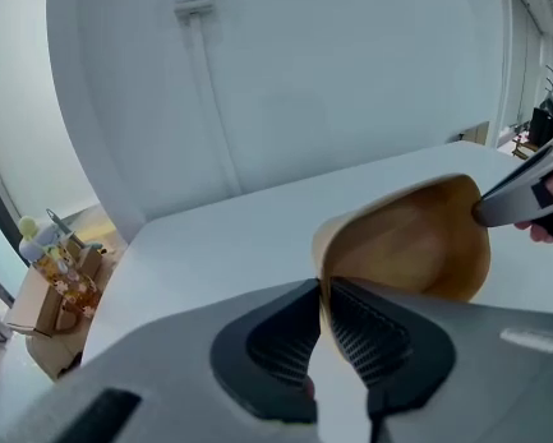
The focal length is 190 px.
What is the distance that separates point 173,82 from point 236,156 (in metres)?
0.24

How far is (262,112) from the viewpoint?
1.467 ft

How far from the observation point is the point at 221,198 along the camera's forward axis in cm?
55.3

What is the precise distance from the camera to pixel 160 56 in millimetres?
314

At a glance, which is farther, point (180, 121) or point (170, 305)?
point (180, 121)

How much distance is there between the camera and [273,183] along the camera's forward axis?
22.27 inches

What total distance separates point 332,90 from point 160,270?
1.970 ft

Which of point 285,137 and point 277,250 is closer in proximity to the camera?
point 277,250

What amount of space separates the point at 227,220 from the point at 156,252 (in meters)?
0.17

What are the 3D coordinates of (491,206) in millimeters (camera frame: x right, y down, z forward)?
(190, -5, 108)

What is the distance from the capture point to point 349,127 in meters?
0.51

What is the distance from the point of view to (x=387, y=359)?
6.5cm

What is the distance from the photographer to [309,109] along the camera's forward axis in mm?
464

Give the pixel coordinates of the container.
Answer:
[409, 240]

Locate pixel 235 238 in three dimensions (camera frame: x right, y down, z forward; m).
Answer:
(-0.082, 0.034, 0.393)

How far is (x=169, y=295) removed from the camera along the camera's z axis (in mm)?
316

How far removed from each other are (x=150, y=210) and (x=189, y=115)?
27.6 centimetres

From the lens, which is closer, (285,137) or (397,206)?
(397,206)
